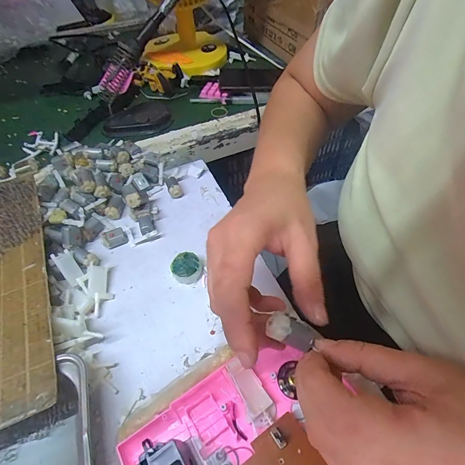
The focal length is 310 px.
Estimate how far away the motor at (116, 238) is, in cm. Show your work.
Endpoints: (102, 242), (126, 234)
Real size ≈ 3.1 cm
Apparent size = sqrt((126 - 102)^2 + (242 - 234)^2) = 25 px
Depth = focal length * real size / apparent size = 310 * 3.1 / 25 = 38.4 cm
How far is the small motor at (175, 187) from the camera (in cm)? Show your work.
Endpoints: (168, 177), (179, 198)
Real size ≈ 3.3 cm
Apparent size = sqrt((179 - 168)^2 + (198 - 177)^2) = 24 px
Depth = focal length * real size / apparent size = 310 * 3.3 / 24 = 42.6 cm
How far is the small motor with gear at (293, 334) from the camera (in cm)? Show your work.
Endpoints: (267, 320), (314, 343)
Real size ≈ 3.2 cm
Apparent size = sqrt((314 - 267)^2 + (343 - 320)^2) = 52 px
Depth = focal length * real size / apparent size = 310 * 3.2 / 52 = 19.1 cm
